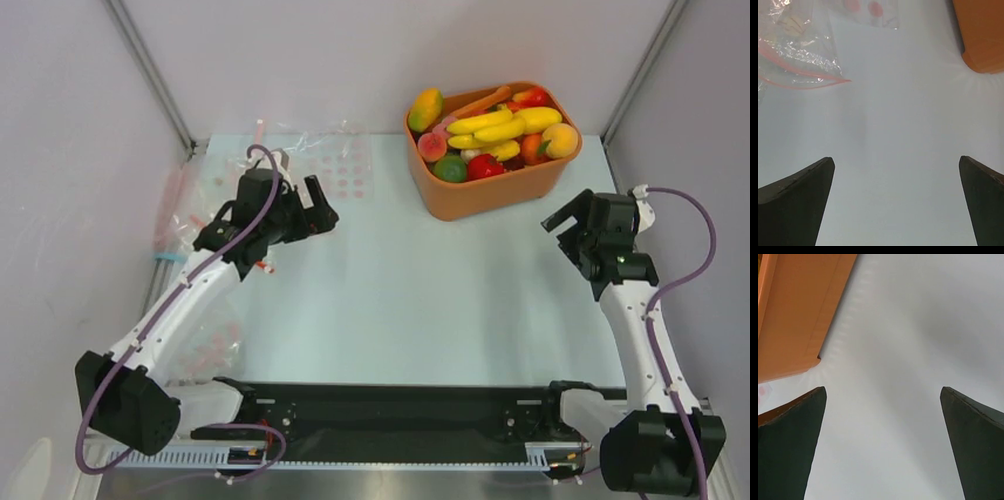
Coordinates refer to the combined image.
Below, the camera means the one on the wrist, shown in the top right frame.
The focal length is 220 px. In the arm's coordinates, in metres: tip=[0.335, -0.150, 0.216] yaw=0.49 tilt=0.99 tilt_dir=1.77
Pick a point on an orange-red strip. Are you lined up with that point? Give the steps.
Orange-red strip: pixel (785, 63)
Where the gripper would land if it went straight down: (842, 150)
Error right in the picture ≈ -0.077 m
Error up in the picture ≈ 0.116 m
Picture right, in the arm's axes = (cos(yaw), sin(yaw)) = (cos(0.49), sin(0.49)) = (0.882, 0.471)
Picture up, in the arm's axes = (-sin(yaw), cos(yaw)) = (-0.471, 0.882)
Move = error right * picture right + error up * picture up = -0.077 * (0.882, 0.471) + 0.116 * (-0.471, 0.882) = (-0.123, 0.066) m
Target = tip + move = (0.335, -0.150) + (-0.123, 0.066) = (0.212, -0.084) m
Length of the move = sqrt((-0.123)^2 + 0.066^2) = 0.140 m
Lined up (within 0.02 m)? 0.140 >= 0.02, so no
